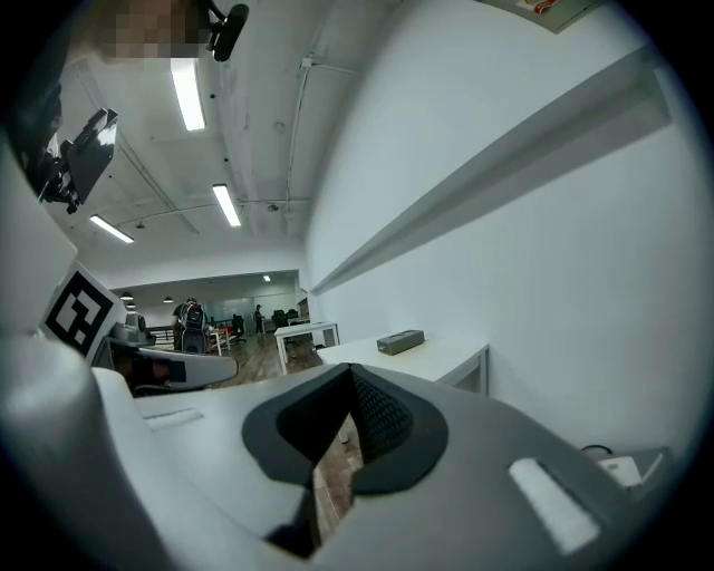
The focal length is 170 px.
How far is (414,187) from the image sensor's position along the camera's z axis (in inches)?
30.48

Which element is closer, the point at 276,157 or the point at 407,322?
the point at 407,322

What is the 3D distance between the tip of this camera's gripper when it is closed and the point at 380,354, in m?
0.875

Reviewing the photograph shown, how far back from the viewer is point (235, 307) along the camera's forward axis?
4551mm

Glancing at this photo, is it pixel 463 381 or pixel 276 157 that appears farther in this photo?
pixel 276 157

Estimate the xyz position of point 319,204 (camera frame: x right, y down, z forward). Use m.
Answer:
(-0.496, -1.194, 2.506)

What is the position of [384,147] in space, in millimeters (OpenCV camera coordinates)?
(218, -872, 933)

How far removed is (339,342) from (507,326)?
2.568 meters

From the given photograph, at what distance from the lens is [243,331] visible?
14.793 feet

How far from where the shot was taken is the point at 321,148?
2061 mm

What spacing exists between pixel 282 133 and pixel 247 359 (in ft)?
15.003

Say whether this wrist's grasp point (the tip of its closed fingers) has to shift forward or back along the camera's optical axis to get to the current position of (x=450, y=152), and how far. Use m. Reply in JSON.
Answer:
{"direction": "forward", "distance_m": 0.441}

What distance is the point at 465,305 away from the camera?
0.761m

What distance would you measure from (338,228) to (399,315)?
3.757 feet

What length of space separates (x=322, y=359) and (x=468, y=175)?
4.049 ft

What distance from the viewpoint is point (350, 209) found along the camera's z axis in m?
1.493

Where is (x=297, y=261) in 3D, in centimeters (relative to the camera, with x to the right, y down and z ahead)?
(-144.8, -50.9, 441.0)

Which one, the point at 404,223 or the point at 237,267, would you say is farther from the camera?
the point at 237,267

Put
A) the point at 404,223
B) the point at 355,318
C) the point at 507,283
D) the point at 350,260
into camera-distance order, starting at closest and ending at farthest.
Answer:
the point at 507,283 < the point at 404,223 < the point at 350,260 < the point at 355,318

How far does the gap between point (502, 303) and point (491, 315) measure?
0.077 meters

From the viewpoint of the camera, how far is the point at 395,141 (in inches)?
32.55

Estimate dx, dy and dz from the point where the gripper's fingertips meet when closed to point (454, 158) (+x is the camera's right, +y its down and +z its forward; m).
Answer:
(0.428, -0.548, 0.431)

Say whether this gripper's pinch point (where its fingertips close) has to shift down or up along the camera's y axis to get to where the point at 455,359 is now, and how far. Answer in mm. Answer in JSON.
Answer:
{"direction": "down", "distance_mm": 270}

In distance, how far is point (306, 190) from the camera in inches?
113.10

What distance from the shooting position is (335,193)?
5.997ft

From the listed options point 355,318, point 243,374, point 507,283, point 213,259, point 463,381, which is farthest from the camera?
point 213,259

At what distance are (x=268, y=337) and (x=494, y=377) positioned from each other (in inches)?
223.61
